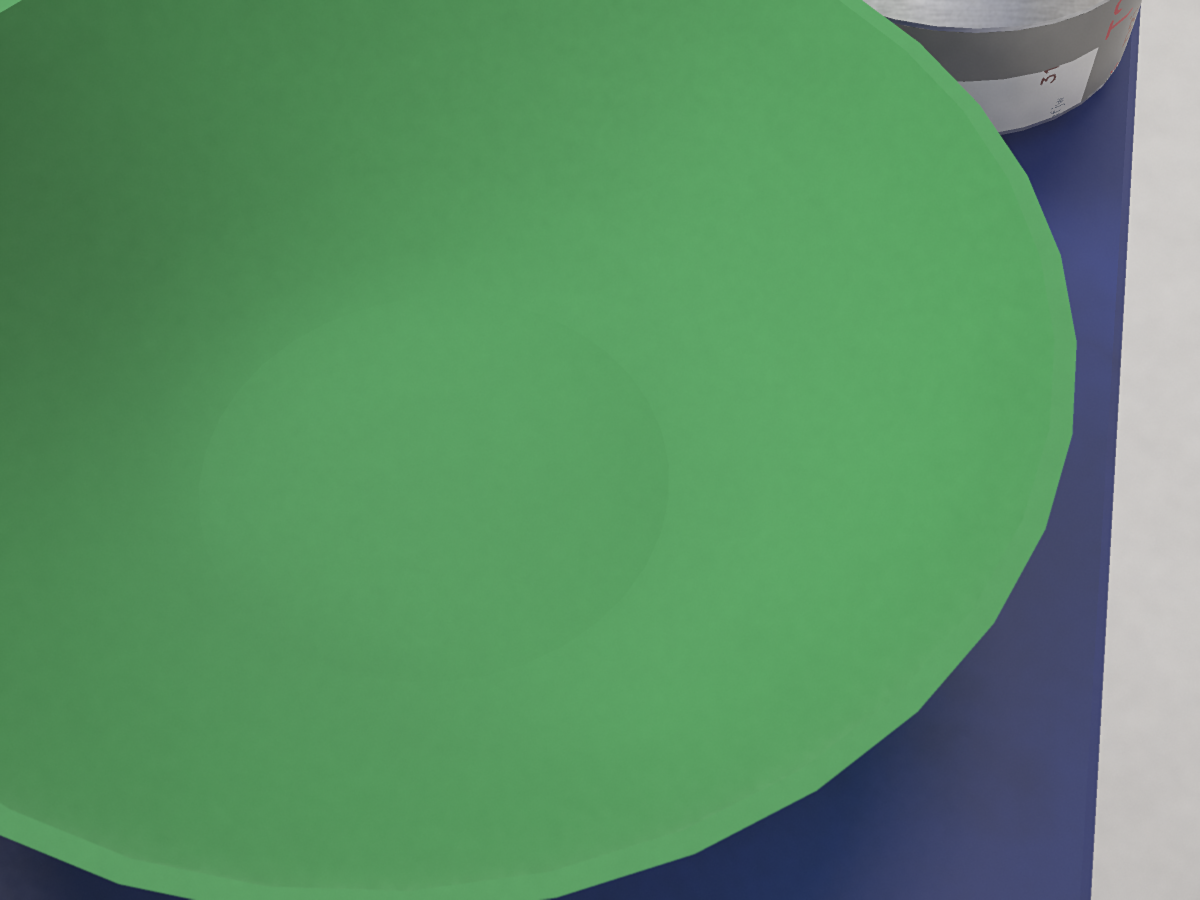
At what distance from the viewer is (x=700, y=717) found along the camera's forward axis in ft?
0.771

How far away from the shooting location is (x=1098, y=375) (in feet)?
0.958

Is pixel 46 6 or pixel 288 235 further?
pixel 288 235

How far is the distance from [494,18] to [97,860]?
170 millimetres

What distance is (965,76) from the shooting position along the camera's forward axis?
0.307m

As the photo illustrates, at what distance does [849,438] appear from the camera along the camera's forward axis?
262mm

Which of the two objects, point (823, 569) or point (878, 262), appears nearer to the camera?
point (823, 569)

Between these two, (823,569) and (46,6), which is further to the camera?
(46,6)

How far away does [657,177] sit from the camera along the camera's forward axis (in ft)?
0.967

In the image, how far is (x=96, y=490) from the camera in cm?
26.5

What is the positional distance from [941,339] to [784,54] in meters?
0.059

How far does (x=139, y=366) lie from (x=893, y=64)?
133 millimetres

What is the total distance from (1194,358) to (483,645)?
1.377 metres

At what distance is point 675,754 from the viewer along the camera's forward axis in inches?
8.99

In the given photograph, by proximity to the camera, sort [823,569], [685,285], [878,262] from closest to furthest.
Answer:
[823,569], [878,262], [685,285]

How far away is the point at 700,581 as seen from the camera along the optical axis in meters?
0.260

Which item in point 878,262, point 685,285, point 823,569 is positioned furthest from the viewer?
point 685,285

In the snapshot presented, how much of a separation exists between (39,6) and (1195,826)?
3.825 ft

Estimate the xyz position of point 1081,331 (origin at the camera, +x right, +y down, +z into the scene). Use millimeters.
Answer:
(86, -21, 298)

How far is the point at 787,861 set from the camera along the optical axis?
0.239 m

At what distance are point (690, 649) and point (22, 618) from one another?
0.319 feet

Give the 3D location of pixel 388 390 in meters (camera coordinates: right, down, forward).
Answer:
(-0.036, -0.010, 0.283)

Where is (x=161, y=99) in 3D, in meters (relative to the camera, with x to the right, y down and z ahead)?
(-0.075, -0.060, 0.287)
